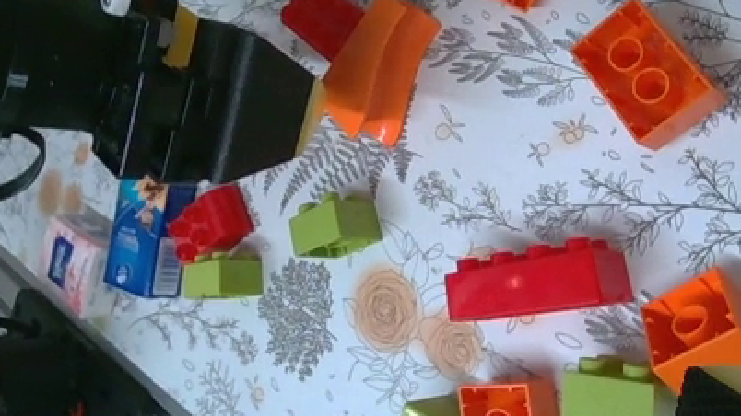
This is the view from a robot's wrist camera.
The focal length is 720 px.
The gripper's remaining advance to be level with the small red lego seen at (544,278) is 0.145 meters.
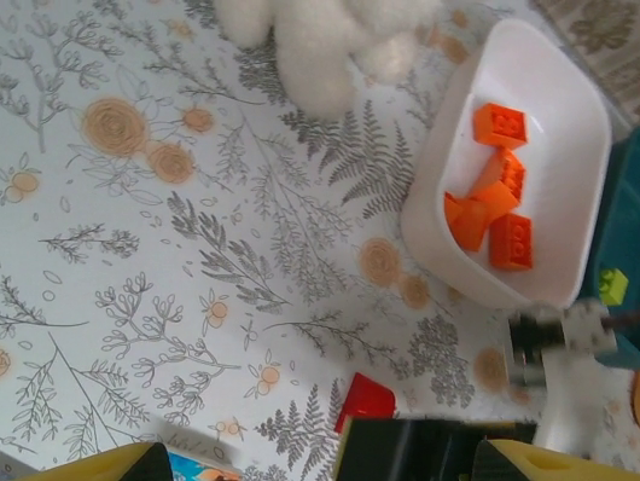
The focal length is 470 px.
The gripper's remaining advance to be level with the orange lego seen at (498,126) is 0.389 meters.
